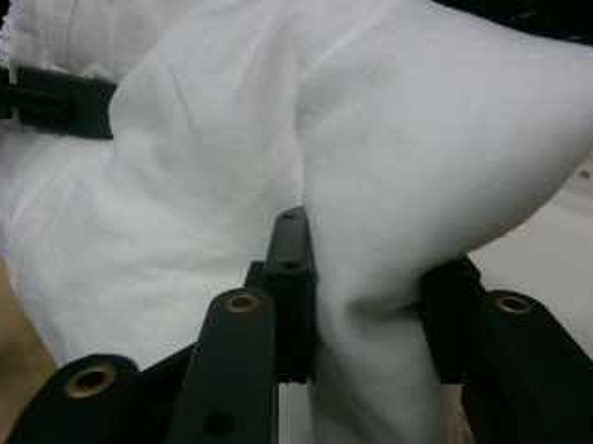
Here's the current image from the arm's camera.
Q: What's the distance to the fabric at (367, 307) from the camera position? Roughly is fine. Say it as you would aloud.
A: Eight centimetres.
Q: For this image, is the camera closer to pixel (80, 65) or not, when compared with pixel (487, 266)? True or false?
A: True.
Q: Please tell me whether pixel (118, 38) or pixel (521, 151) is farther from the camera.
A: Pixel (118, 38).
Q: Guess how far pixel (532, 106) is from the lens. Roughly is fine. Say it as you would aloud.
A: Six centimetres.
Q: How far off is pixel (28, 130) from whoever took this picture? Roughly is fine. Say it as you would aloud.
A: Seventeen centimetres.
